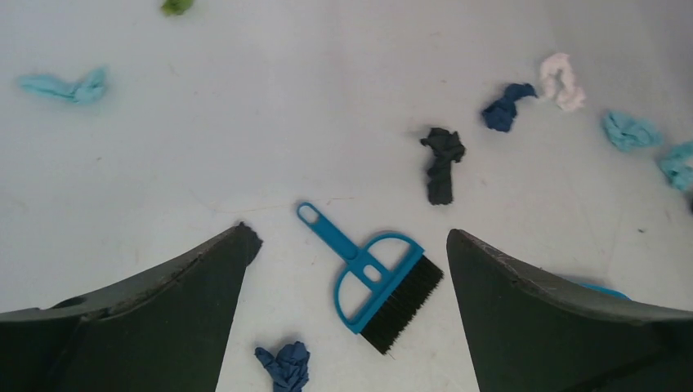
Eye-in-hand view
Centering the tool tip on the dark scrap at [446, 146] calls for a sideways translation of 0.108 m right.
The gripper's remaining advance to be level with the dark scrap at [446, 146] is 0.202 m.
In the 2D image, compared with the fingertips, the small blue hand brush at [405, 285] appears lower.
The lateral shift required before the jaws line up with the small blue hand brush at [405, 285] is 0.059 m right.
